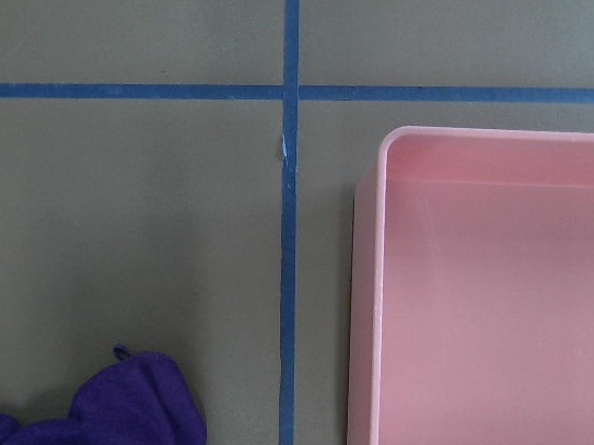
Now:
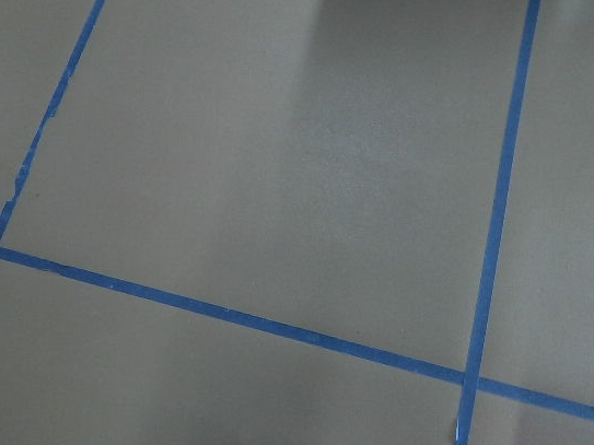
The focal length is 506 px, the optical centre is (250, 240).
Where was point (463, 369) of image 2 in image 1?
[281, 82]
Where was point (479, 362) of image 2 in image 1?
[296, 71]
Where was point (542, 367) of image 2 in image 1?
[360, 60]
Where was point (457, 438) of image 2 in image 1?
[286, 154]
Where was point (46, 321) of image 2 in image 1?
out of view
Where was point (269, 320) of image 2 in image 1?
[64, 85]
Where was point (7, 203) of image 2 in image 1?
out of view
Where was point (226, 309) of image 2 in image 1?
[14, 85]
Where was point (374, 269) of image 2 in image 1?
out of view
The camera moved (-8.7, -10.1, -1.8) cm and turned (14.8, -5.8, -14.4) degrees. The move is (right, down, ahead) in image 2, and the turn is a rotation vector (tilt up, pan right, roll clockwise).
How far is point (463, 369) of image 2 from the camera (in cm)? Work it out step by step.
Match in image 1: (281, 82)
Lens distortion: small
With the camera's turn undone = (281, 82) rotated by (-14.8, 5.8, 14.4) degrees = (352, 234)
Disparity in y = 234 - 369 = -135 px
Pixels from centre = 234 - 240 = -6 px
Depth = (focal length × move down - pixels from centre × move ahead) / disparity = (506 × (-10.1) - (-6) × (-1.8)) / (-135) = (-5110.6 - 10.8) / (-135) = -5121.4 / (-135) = 37.9 cm
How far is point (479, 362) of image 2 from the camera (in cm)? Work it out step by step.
Match in image 1: (296, 71)
Lens distortion: small
With the camera's turn undone = (296, 71) rotated by (-14.8, 5.8, 14.4) degrees = (368, 227)
Disparity in y = 227 - 362 = -135 px
Pixels from centre = 227 - 240 = -13 px
Depth = (focal length × move down - pixels from centre × move ahead) / disparity = (506 × (-10.1) - (-13) × (-1.8)) / (-135) = (-5110.6 - 23.4) / (-135) = -5134 / (-135) = 38.0 cm
